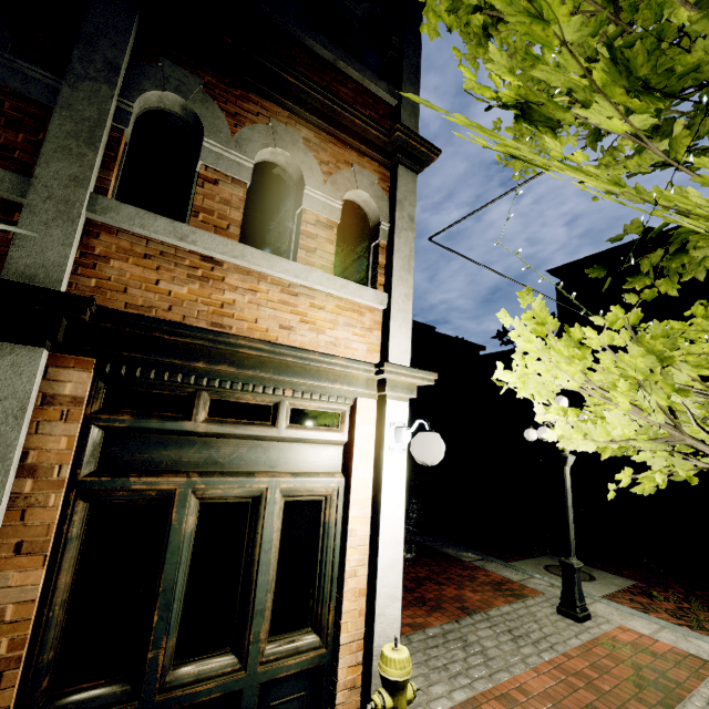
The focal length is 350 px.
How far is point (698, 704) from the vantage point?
13.2ft

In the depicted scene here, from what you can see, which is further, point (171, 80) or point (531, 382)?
point (171, 80)

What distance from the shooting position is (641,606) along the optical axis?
691 cm

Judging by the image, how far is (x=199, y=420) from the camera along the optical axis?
9.55ft

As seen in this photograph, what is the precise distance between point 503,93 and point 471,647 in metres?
6.15

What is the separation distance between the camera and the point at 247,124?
3.41 meters

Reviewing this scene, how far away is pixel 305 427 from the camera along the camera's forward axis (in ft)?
11.3

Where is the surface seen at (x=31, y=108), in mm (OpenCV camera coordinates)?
(-2349, -1793, 2578)

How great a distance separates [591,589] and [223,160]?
10.1 metres

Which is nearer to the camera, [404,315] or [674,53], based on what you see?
[674,53]

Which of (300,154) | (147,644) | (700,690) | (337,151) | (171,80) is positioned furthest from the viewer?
(700,690)

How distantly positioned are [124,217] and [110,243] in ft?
0.71

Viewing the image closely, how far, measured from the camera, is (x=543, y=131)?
2.97m

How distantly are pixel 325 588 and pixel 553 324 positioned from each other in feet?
10.1

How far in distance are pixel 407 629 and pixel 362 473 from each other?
3.37m

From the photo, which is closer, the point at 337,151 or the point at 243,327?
the point at 243,327

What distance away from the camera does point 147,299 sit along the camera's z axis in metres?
2.71

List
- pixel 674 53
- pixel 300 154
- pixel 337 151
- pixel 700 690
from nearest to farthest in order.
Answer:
pixel 674 53 < pixel 300 154 < pixel 337 151 < pixel 700 690

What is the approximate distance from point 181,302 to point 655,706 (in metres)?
6.58

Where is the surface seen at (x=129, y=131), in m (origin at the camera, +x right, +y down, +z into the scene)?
(-1.82, -1.81, 2.87)

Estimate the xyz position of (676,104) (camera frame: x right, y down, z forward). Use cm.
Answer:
(128, -99, 141)

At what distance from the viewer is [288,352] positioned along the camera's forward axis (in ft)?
10.1

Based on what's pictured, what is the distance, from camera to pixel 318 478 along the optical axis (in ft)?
11.2
